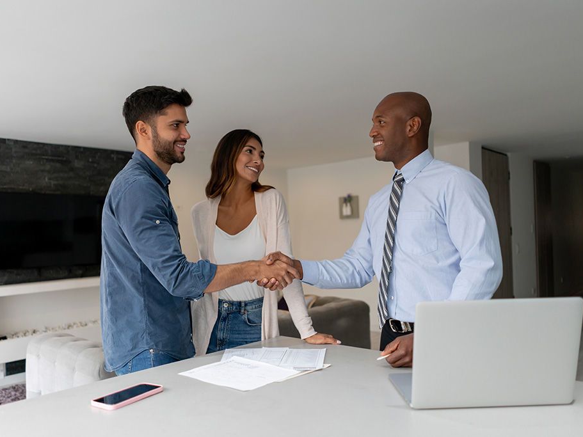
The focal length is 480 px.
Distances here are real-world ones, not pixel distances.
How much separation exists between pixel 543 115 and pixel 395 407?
4.47m

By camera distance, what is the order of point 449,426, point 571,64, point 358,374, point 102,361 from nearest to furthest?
point 449,426, point 358,374, point 102,361, point 571,64

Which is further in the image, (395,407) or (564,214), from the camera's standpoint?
(564,214)

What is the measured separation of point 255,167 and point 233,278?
591 mm

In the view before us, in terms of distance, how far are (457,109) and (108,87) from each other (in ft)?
9.50

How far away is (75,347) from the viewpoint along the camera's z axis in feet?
9.20

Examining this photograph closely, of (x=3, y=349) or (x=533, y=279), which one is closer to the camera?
(x=3, y=349)

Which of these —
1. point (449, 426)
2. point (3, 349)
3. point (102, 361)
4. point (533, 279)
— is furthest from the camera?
point (533, 279)

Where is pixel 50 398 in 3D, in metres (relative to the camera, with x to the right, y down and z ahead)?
(-0.53, 0.40, 1.05)

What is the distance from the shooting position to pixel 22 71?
2.97m

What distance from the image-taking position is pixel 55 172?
5.42 meters

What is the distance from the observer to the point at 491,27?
2475mm

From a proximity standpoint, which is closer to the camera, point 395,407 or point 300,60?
point 395,407

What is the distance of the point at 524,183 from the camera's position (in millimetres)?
7587

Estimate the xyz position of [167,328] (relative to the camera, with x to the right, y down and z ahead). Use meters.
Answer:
(-0.38, 0.34, 1.47)

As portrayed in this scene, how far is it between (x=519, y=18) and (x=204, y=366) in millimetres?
2236

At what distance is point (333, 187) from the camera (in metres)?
7.58

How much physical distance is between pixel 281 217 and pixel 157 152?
0.55 meters

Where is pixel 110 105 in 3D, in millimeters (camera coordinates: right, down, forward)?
(-1449, -906, 3815)

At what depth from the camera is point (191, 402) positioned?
1013 mm

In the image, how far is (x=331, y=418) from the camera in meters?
0.91

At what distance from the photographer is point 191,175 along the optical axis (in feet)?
21.3

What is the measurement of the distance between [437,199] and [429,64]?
6.06 feet
